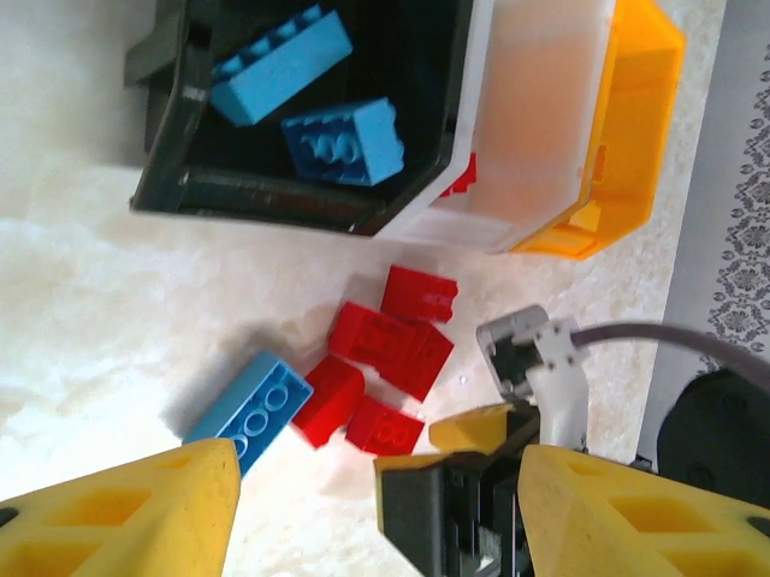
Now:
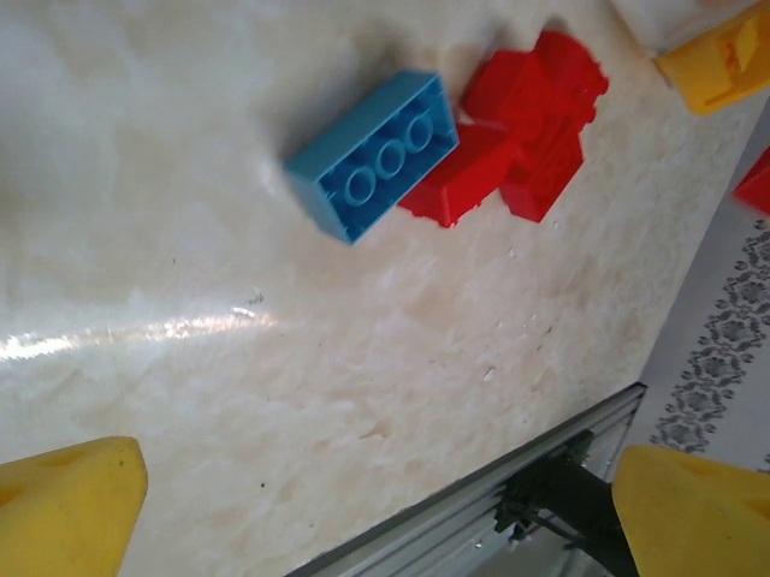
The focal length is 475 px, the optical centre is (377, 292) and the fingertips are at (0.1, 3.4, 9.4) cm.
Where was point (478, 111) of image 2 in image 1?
[338, 348]
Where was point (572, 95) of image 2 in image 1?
[423, 308]
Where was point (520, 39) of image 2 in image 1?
[370, 279]
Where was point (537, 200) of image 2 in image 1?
[414, 387]
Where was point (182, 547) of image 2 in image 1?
out of view
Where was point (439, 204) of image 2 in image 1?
[305, 438]
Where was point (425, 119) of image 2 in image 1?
[279, 387]
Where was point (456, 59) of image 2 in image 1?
[314, 317]
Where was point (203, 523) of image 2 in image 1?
out of view
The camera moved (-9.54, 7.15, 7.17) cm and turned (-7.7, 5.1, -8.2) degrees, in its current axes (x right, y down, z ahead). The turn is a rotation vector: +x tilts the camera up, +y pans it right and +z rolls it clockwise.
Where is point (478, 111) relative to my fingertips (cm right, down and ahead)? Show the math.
Match in image 1: (338, 348)
Lens distortion: small
Corrected for the turn = (338, 348) rotated by (7.7, -5.1, 8.2) degrees = (292, 275)
Disparity in x = 292 - 478 = -186 px
Pixels from centre = 292 - 377 = -85 px
Depth = (focal length * move right - pixels from centre * move ahead) / disparity = (475 * (-9.54) - (-85) * 7.17) / (-186) = (-4531.5 - (-609.45)) / (-186) = -3922.05 / (-186) = 21.1 cm
Right of the camera = (x - centre x) * depth / focal length = (478 - 377) * 21.1 / 475 = 4.5 cm
Down from the camera = (y - centre y) * depth / focal length = (111 - 292) * 21.1 / 475 = -8.0 cm
Offset = (right, down, depth) - fingertips = (4.5, -8.0, 21.1) - (0.1, 3.4, 9.4) = (4.4, -11.4, 11.7) cm
If I closed now, would that point be between the fingertips? no
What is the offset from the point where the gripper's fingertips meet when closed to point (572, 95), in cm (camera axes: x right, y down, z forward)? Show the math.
Match in image 1: (423, 308)
Lens distortion: small
Corrected for the turn = (423, 308) rotated by (7.7, -5.1, 8.2) degrees = (383, 248)
Disparity in x = 383 - 572 = -189 px
Pixels from centre = 383 - 377 = 6 px
Depth = (focal length * move right - pixels from centre * move ahead) / disparity = (475 * (-9.54) - 6 * 7.17) / (-189) = (-4531.5 - 43.02) / (-189) = -4574.52 / (-189) = 24.2 cm
Right of the camera ~ 10.1 cm
Down from the camera ~ -10.2 cm
Offset = (right, down, depth) - fingertips = (10.1, -10.2, 24.2) - (0.1, 3.4, 9.4) = (10.0, -13.6, 14.8) cm
If I closed now, would that point be between the fingertips? no
